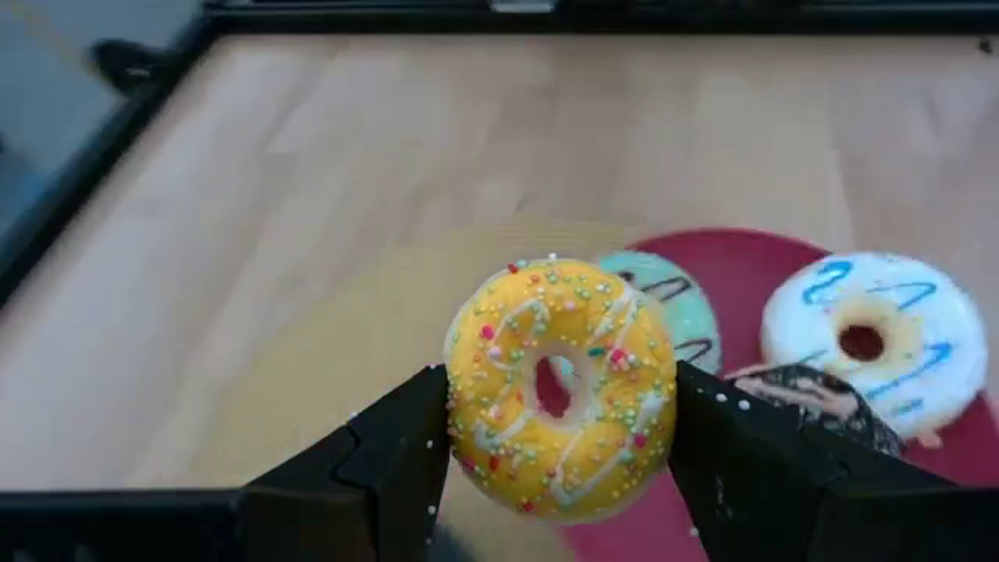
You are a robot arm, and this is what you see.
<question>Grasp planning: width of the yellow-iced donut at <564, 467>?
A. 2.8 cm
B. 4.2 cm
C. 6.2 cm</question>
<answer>B</answer>
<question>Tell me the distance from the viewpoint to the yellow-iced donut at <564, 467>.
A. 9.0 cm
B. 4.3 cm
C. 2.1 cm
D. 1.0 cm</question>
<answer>A</answer>
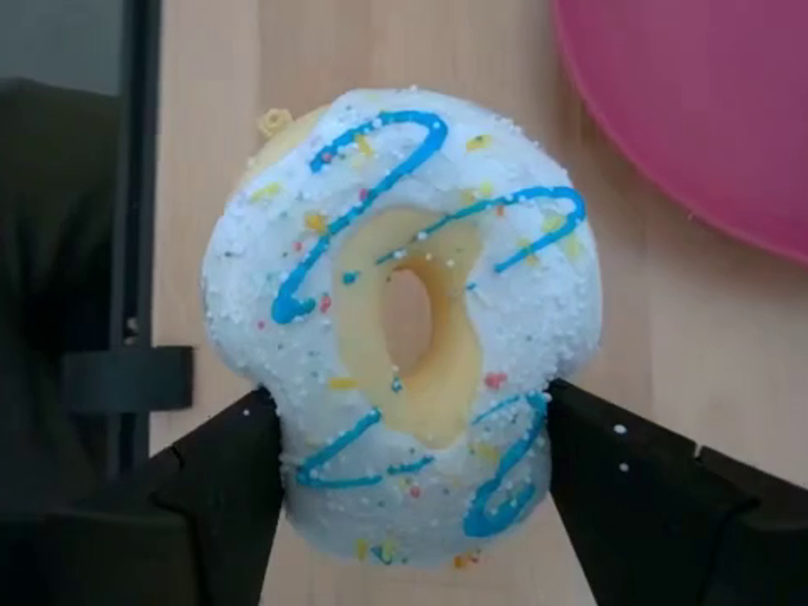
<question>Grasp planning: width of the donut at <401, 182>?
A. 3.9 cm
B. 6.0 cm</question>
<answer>B</answer>
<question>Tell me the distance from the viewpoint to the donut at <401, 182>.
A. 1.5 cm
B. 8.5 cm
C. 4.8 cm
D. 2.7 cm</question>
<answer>B</answer>
